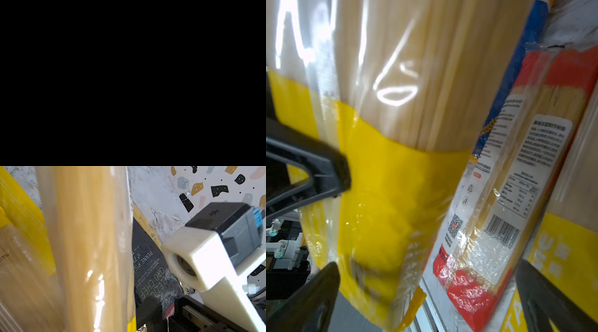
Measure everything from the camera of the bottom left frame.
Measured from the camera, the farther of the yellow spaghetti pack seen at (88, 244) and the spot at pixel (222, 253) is the spot at pixel (222, 253).
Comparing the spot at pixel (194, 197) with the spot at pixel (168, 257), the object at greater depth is the spot at pixel (194, 197).
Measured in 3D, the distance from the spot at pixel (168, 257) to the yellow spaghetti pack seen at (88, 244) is 9 cm.
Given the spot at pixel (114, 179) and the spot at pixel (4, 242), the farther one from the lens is the spot at pixel (4, 242).
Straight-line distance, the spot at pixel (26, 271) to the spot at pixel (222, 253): 20 cm.
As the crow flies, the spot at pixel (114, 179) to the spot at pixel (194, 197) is 64 cm.
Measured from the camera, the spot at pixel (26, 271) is 21 cm away.
